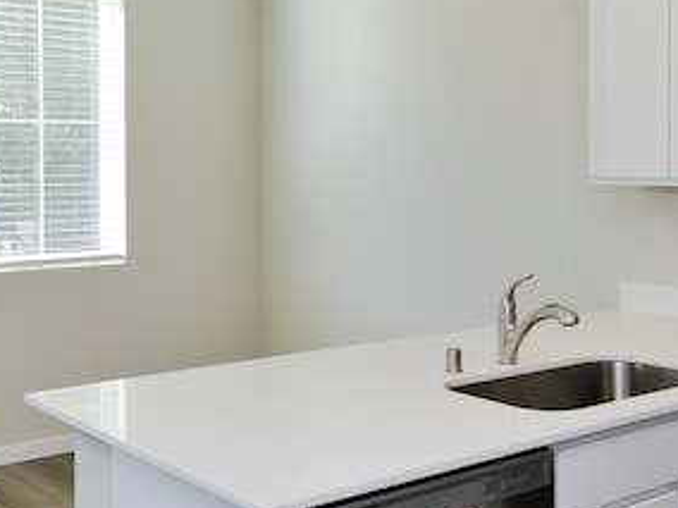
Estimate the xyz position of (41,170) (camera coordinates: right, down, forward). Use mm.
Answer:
(-1455, -413, 4813)

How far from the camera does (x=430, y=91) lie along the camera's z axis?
4353 millimetres

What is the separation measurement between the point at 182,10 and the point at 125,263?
1364 mm

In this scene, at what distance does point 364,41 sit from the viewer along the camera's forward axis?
4707 millimetres

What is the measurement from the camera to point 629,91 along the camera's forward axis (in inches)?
125

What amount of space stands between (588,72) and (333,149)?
181 centimetres

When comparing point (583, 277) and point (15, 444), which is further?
point (15, 444)

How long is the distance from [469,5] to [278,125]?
1.54 meters

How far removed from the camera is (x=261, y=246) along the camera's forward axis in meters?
5.55

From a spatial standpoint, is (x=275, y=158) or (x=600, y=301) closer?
(x=600, y=301)

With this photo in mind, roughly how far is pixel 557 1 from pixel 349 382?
6.57ft

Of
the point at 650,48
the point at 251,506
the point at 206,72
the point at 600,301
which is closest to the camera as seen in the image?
the point at 251,506

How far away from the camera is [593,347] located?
115 inches

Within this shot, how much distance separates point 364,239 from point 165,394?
2.55m

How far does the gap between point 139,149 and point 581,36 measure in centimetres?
241

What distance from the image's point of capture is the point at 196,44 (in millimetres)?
5209

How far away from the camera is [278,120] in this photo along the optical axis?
533 centimetres

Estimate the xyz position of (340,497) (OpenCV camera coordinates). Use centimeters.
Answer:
(0, 41, 170)

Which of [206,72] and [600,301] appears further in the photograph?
[206,72]

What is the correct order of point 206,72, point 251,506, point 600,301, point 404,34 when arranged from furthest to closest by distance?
point 206,72 → point 404,34 → point 600,301 → point 251,506

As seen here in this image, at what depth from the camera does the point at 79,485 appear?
89.4 inches

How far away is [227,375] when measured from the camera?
8.36 feet

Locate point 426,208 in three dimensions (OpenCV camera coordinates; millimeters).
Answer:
(394, -208, 4436)
